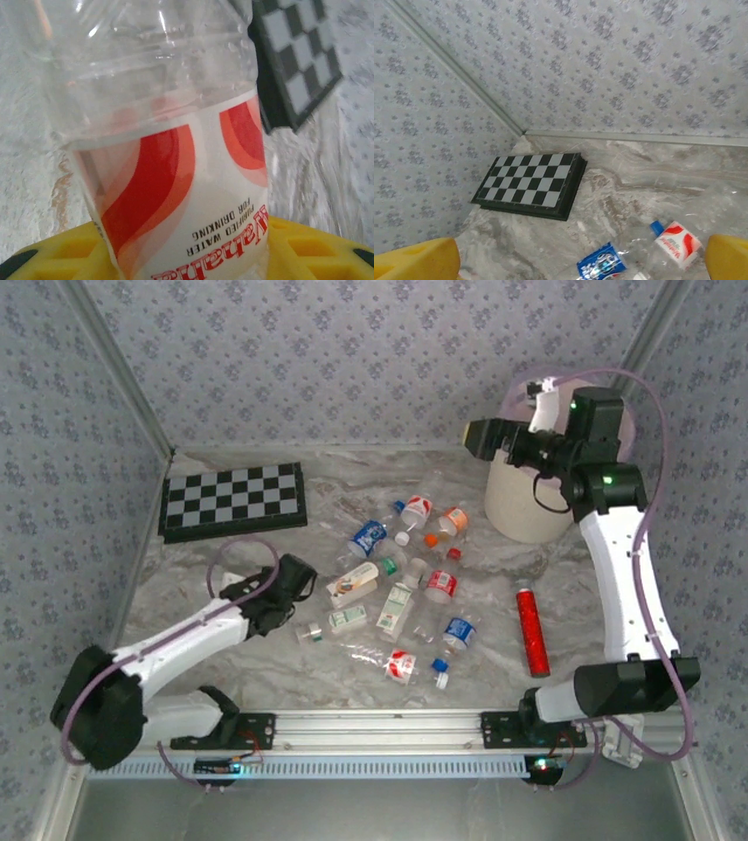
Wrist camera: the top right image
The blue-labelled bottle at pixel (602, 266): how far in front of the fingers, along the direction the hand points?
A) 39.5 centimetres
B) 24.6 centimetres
B)

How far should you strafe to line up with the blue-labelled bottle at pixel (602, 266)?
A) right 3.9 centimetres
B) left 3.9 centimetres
A)

